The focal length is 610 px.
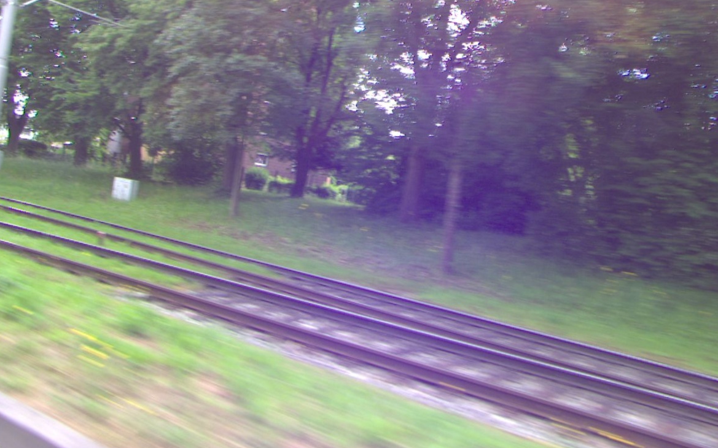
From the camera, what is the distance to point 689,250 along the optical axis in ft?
47.0

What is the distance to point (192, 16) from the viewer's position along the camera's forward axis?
18.7m

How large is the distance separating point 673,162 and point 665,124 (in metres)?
1.19

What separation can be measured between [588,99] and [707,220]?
155 inches

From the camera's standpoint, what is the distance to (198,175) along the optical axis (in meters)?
33.0

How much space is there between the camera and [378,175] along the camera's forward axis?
2388 centimetres

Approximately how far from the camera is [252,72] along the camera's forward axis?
17137mm

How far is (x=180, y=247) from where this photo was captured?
49.6ft

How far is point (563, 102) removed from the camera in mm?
12785

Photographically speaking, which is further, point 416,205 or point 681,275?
point 416,205

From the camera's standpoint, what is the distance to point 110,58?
24.1m

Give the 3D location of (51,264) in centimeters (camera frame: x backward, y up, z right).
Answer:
(-1005, -61, -487)

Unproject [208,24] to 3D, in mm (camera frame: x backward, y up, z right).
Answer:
(-18714, 5952, -4615)

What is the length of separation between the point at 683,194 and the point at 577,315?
448cm

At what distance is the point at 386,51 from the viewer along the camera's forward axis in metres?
13.4

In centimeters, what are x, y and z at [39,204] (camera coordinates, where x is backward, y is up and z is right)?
(-2180, 70, -1103)

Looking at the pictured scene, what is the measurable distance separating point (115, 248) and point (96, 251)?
0.82m

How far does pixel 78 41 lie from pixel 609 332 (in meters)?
22.9

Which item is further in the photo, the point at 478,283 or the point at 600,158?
the point at 600,158

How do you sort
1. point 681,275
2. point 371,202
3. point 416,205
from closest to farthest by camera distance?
1. point 681,275
2. point 416,205
3. point 371,202

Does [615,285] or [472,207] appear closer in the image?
[615,285]

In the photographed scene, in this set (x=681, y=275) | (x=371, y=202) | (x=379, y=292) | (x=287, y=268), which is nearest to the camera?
(x=379, y=292)

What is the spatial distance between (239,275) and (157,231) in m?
6.99
